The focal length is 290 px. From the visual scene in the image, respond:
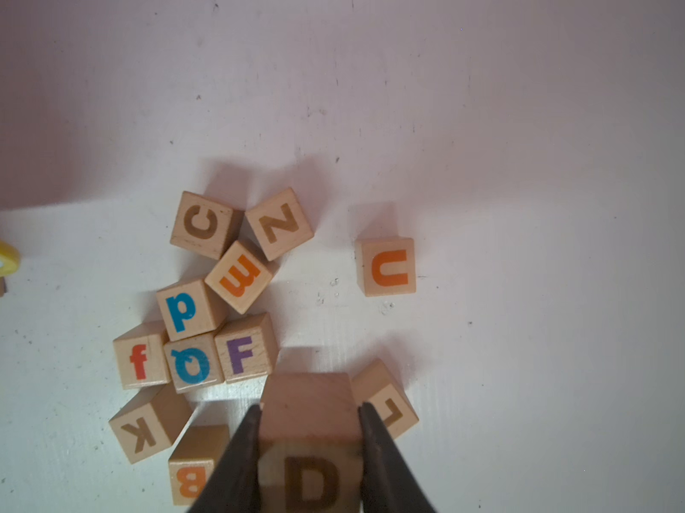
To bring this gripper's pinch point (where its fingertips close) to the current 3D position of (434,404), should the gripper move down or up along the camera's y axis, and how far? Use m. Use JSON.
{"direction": "down", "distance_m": 0.048}

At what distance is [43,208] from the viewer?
172 millimetres

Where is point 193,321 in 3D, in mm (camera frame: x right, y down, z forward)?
(-89, 36, 162)

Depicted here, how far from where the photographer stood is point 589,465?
228 millimetres

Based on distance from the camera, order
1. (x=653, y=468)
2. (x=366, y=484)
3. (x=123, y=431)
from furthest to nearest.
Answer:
(x=653, y=468)
(x=123, y=431)
(x=366, y=484)

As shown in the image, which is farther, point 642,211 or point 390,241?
point 642,211

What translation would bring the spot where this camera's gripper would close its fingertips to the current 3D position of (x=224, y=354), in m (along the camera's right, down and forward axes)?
(-0.062, 0.004, 0.071)

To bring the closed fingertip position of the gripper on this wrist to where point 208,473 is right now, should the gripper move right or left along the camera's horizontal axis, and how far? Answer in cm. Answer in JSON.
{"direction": "left", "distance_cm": 7.5}

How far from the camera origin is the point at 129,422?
0.536 ft

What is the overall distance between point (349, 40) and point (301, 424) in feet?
0.655

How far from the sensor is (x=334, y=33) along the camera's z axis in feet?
0.592

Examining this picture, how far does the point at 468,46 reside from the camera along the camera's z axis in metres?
0.190

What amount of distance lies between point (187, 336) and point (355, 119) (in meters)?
0.163

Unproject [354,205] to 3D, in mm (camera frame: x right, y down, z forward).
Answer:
(6, -31, 192)

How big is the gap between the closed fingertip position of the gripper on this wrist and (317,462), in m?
0.016

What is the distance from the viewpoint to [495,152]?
0.649 feet

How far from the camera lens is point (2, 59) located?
0.529ft

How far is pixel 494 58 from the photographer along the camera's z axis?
7.55 inches

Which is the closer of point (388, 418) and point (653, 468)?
point (388, 418)

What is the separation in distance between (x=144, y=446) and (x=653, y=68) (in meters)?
0.389

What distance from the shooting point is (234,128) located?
0.588ft

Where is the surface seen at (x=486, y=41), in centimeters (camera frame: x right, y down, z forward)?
(9.0, -12.7, 19.0)

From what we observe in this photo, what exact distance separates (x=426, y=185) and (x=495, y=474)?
20.3 centimetres

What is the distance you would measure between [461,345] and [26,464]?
0.324 meters

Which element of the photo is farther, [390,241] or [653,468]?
[653,468]

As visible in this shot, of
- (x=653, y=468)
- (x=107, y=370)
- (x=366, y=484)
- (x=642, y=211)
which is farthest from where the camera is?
(x=653, y=468)

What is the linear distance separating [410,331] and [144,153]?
0.687ft
